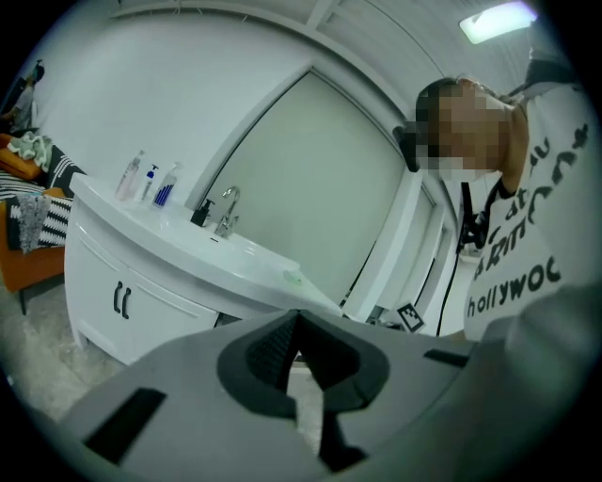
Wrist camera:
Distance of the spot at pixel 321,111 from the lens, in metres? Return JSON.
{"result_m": 1.01}
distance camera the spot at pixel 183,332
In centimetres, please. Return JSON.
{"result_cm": 32}
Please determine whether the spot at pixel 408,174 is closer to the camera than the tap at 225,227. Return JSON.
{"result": false}
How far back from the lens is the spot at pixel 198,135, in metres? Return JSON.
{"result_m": 0.61}
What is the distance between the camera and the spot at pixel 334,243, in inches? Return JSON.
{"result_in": 49}
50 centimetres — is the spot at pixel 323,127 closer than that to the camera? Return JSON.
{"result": false}
